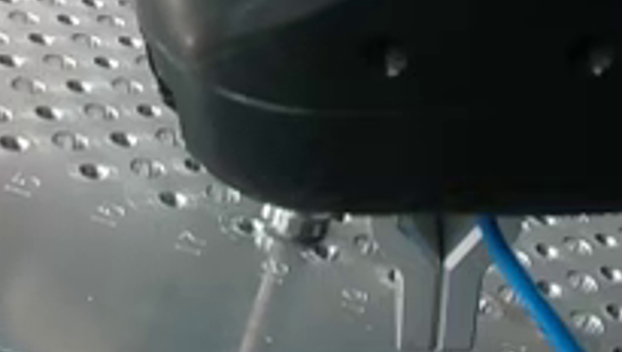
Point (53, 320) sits 18 centimeters from the camera.
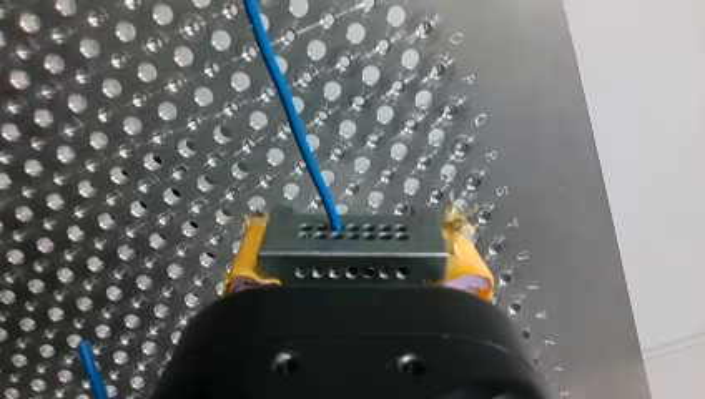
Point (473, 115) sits 25 centimeters from the camera.
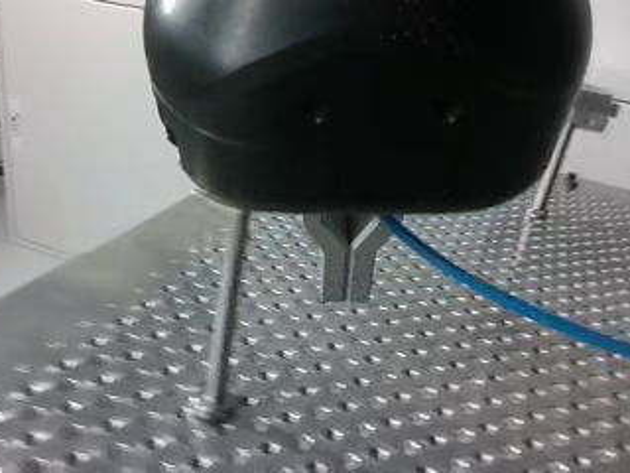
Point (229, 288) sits 23 centimeters from the camera.
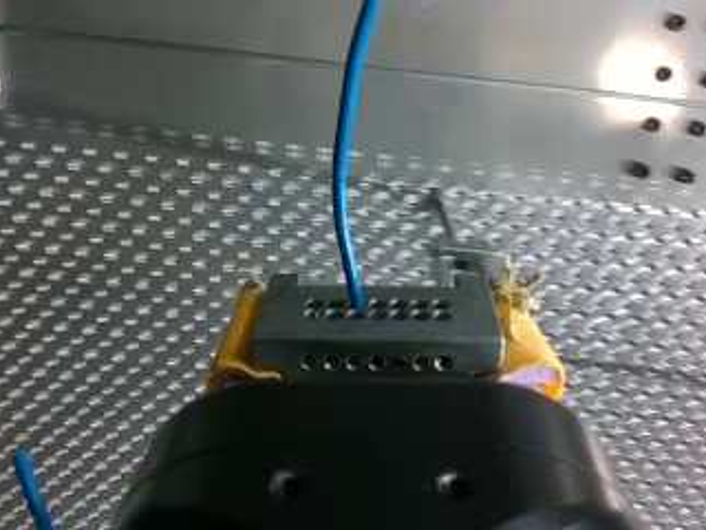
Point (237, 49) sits 41 centimeters from the camera.
